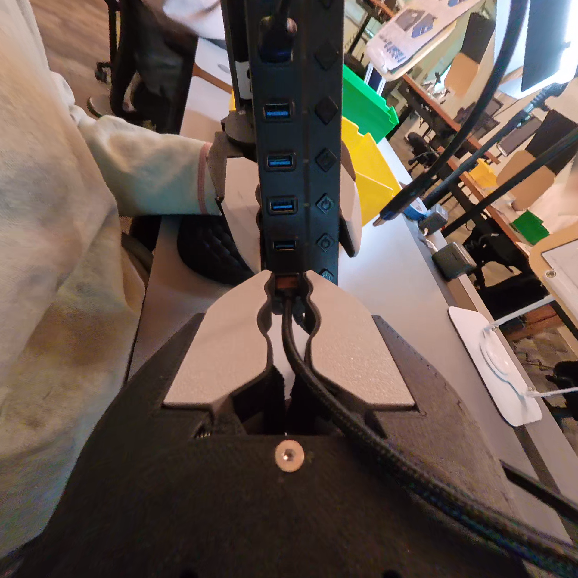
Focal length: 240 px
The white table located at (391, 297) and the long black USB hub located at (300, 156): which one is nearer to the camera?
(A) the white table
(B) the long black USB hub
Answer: B
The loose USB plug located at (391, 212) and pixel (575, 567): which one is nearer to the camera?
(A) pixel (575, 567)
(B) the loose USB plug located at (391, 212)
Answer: A
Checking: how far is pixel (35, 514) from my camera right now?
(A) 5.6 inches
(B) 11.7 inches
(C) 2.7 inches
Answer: A
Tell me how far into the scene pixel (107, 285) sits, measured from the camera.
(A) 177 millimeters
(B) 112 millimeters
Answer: A
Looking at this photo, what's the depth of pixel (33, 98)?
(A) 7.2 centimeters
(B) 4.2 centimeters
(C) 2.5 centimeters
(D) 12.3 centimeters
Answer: D
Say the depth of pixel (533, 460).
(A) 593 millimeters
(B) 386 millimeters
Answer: B
